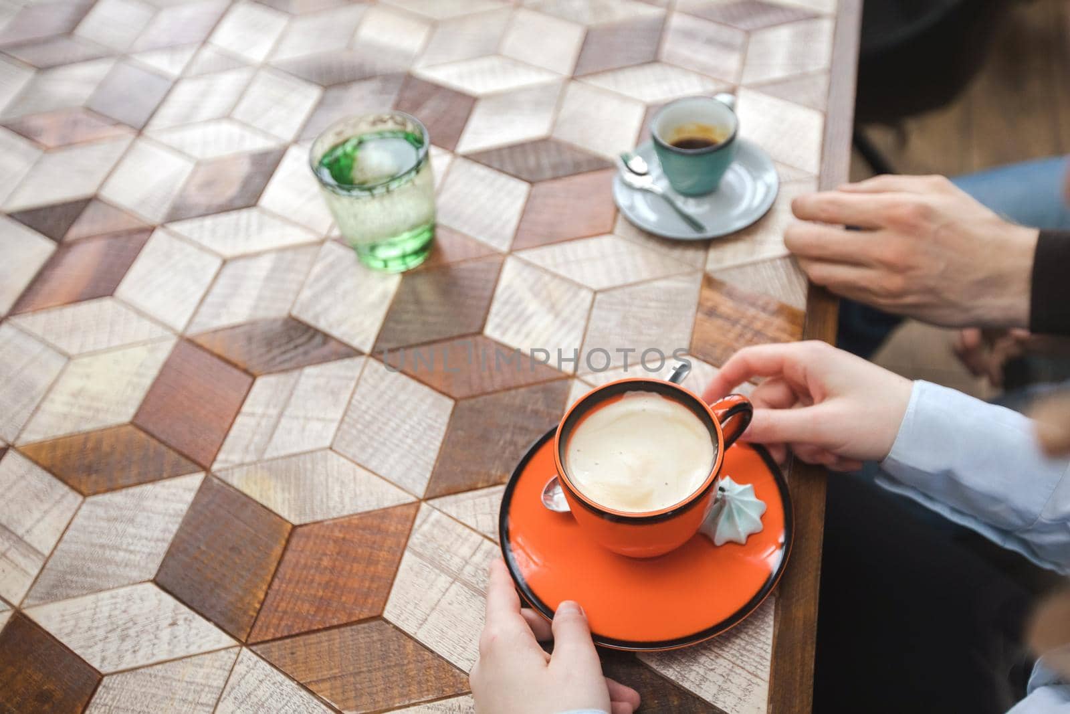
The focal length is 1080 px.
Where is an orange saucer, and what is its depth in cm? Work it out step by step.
Location: (649, 583)
Opposite edges: (503, 553), (784, 569)
Apparent size = √((784 − 503)² + (569 − 553)²) = 281 px
Real size ≈ 15.0 cm
Depth = focal length × real size ÷ apparent size = 1080 × 15.0 ÷ 281 = 57.7 cm
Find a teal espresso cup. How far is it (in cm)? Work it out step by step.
Location: (695, 141)
Opposite edges: (685, 195), (705, 96)
Apparent size = √((705 − 685)² + (195 − 96)²) = 101 px
Real size ≈ 7.1 cm
Depth = focal length × real size ÷ apparent size = 1080 × 7.1 ÷ 101 = 75.9 cm
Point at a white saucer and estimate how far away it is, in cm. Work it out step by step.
Location: (709, 208)
Opposite edges: (622, 210), (778, 184)
Apparent size = √((778 − 622)² + (210 − 184)²) = 158 px
Real size ≈ 11.2 cm
Depth = focal length × real size ÷ apparent size = 1080 × 11.2 ÷ 158 = 76.6 cm
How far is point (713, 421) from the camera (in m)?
0.566
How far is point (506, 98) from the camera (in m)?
0.878
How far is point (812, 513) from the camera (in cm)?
60.4
